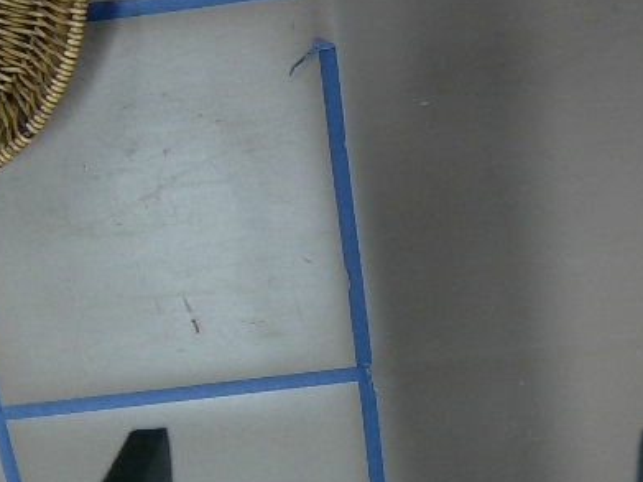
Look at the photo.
the point at (15,20) camera depth = 0.413 m.
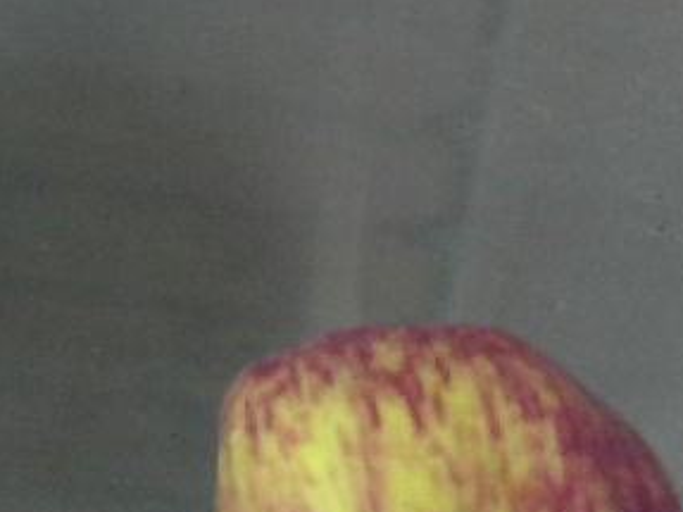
the point at (143,294) camera depth = 0.214 m.
